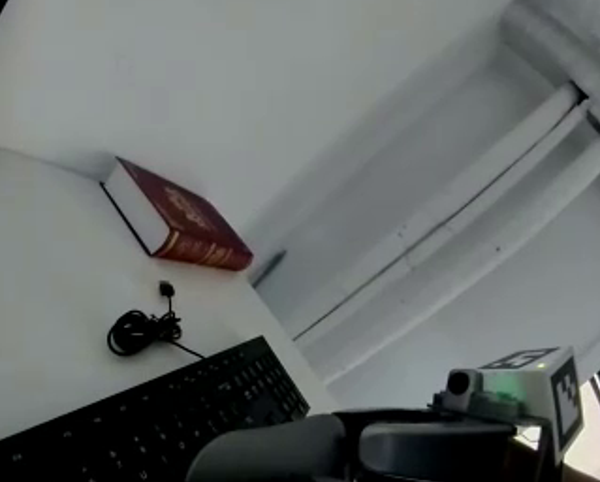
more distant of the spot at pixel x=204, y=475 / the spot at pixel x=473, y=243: spot at pixel x=473, y=243
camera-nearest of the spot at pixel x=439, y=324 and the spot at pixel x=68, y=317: spot at pixel x=68, y=317
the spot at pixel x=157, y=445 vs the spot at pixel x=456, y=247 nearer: spot at pixel x=157, y=445
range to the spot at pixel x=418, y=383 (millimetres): 929
